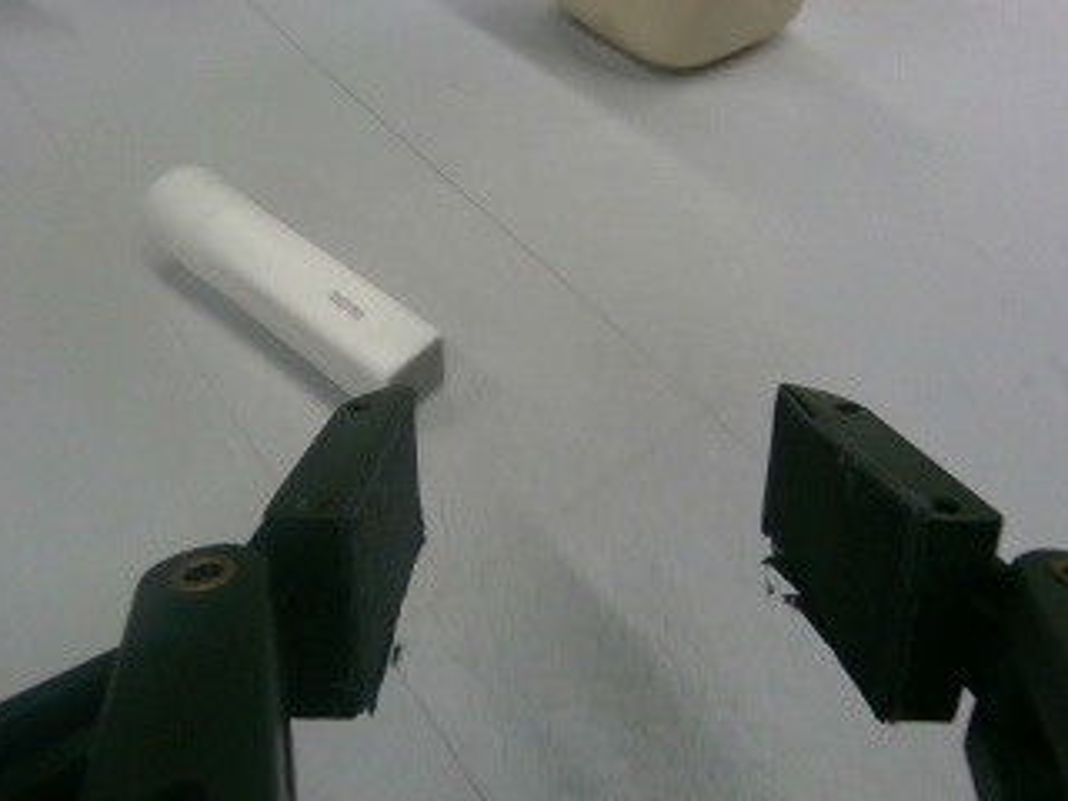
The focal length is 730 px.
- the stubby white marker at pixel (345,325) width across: 2.2 cm
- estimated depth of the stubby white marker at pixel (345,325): 16.2 cm
